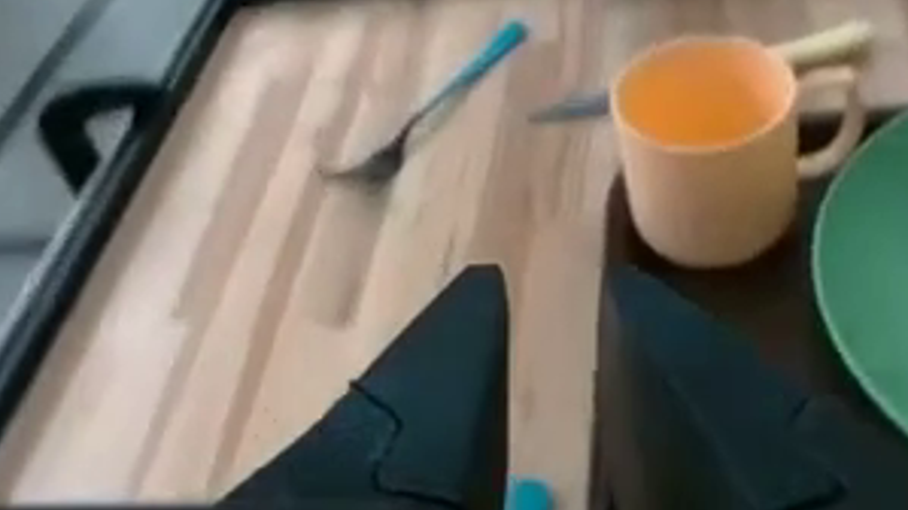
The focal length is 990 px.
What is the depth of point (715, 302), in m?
0.486
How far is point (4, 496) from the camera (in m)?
0.501
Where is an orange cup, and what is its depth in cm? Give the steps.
Position in the image: (706, 92)
Endpoints: (737, 37), (737, 262)
Size in pixels = 262 − 37 = 225 px
Actual size ≈ 11.2 cm
Distance from the camera = focal length × actual size ÷ size in pixels = 990 × 11.2 ÷ 225 = 49.3 cm
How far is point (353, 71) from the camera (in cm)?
71.5
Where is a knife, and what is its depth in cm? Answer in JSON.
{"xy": [842, 44], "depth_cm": 59.9}
